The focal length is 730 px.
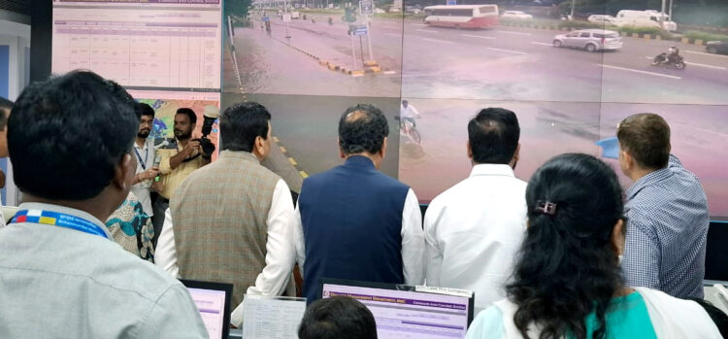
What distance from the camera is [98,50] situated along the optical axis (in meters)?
4.65

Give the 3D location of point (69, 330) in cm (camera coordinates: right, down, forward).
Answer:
(-38, 21, 94)

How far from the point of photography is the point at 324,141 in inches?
179

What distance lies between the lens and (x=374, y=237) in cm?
253

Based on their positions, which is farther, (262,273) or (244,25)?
(244,25)

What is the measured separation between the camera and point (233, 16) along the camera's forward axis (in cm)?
459

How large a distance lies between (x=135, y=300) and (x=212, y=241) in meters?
1.72

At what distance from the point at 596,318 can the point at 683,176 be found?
4.96ft

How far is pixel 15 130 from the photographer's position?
3.27 ft

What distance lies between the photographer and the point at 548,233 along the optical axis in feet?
3.96

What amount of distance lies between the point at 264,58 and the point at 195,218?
211 centimetres

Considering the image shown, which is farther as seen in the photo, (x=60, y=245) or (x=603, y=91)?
(x=603, y=91)

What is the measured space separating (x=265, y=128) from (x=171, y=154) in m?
1.77

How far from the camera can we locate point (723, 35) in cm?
409

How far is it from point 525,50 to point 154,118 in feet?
7.59

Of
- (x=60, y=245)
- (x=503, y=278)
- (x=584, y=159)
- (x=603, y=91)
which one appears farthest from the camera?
(x=603, y=91)

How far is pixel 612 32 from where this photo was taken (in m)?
4.20

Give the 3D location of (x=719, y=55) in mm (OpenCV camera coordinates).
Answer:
(1996, -637, 4094)

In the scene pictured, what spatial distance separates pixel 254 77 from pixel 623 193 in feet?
11.7

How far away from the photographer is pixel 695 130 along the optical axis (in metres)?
4.14

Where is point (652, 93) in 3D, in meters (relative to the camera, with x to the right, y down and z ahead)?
(1.65, -0.43, 4.18)

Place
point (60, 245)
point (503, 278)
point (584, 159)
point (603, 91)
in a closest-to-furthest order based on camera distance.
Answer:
point (60, 245) → point (584, 159) → point (503, 278) → point (603, 91)

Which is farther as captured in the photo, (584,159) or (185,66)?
(185,66)
